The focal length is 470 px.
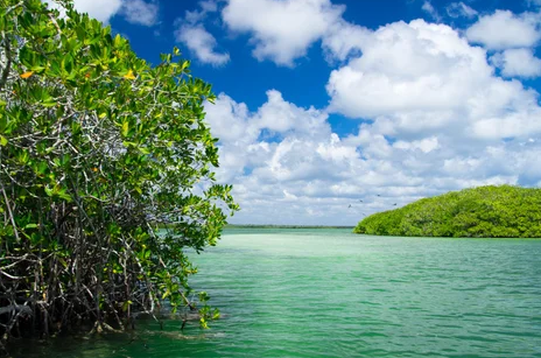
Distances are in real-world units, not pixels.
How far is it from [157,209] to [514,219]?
221ft

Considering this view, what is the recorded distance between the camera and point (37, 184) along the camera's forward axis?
5.08 m

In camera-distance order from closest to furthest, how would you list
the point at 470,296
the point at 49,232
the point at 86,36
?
the point at 86,36, the point at 49,232, the point at 470,296

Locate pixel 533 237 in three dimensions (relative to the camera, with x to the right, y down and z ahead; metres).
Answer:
(34.44, 7.63, 64.87)

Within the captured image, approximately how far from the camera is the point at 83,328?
814cm

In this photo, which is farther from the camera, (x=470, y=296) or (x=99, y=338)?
(x=470, y=296)

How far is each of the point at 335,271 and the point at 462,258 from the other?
11.4m

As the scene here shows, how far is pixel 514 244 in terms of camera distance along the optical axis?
4639cm

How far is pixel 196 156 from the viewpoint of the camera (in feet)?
28.9

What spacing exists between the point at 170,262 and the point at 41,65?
5205mm

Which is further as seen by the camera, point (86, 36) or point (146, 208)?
point (146, 208)

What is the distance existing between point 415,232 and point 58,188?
261 ft

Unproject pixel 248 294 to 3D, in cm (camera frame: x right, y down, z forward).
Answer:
(-63, 328, 1351)

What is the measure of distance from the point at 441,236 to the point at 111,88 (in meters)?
74.2

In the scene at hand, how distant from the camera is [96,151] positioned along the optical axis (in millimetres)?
5599

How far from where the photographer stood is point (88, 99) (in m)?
4.97

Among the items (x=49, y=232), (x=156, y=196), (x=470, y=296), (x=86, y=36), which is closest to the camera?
(x=86, y=36)

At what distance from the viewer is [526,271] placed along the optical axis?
20571mm

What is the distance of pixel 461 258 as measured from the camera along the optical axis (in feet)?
93.4

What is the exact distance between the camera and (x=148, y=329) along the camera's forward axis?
8612 mm

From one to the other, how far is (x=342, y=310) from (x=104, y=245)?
6.04 meters

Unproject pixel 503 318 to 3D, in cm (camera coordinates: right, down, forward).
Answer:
(490, 295, 1043)
